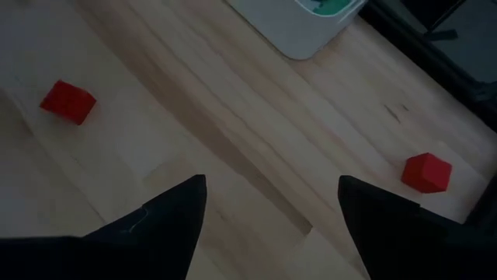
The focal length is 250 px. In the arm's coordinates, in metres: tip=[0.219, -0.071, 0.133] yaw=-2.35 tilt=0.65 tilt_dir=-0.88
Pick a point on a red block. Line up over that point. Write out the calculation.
Red block: pixel (67, 101)
Where the gripper would land: (250, 201)
Gap right in the image ≈ -0.178 m
Gap up in the image ≈ 0.090 m
Image right, in the arm's axes = (cos(yaw), sin(yaw)) = (cos(-2.35), sin(-2.35)) = (-0.703, -0.711)
Image up, in the arm's axes = (-sin(yaw), cos(yaw)) = (0.711, -0.703)
Move = gap right × image right + gap up × image up = -0.178 × (-0.703, -0.711) + 0.090 × (0.711, -0.703) = (0.189, 0.063) m
New position = tip + move = (0.219, -0.071) + (0.189, 0.063) = (0.408, -0.008) m
Distance to move = √(0.189² + 0.063²) = 0.199 m
Already lined up (within 0.02 m)? 0.199 ≥ 0.02, so no
